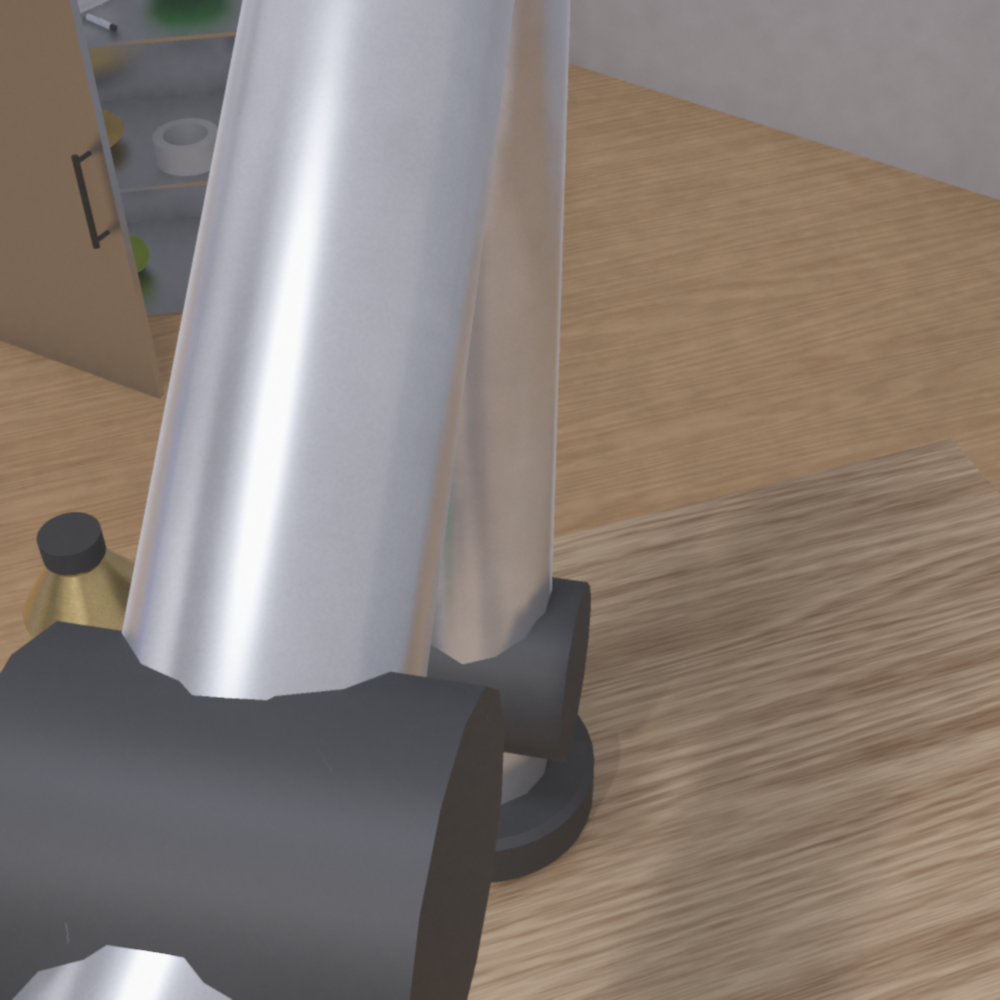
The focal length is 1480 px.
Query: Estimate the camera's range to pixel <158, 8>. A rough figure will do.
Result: Around 94 inches
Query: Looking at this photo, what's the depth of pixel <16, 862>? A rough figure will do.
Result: Around 11 inches
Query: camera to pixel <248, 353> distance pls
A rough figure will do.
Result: Around 12 inches
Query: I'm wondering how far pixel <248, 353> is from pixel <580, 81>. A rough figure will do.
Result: Around 123 inches
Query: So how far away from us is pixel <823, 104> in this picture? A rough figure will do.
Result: Around 119 inches
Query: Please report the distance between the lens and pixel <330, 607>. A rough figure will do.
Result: Around 11 inches
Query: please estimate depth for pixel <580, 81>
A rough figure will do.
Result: Around 129 inches
